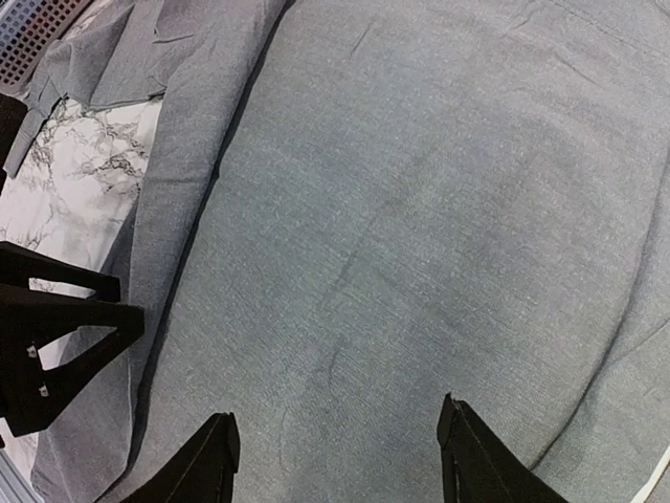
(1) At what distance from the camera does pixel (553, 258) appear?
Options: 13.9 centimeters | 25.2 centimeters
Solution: 13.9 centimeters
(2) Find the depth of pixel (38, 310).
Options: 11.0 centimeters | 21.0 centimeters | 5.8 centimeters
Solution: 11.0 centimeters
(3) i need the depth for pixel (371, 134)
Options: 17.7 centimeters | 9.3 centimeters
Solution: 17.7 centimeters
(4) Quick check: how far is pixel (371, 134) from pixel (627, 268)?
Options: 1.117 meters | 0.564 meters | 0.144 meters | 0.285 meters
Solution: 0.144 meters
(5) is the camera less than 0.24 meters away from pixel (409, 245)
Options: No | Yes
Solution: Yes
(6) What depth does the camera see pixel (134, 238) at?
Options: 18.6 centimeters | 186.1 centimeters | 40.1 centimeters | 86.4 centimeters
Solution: 18.6 centimeters
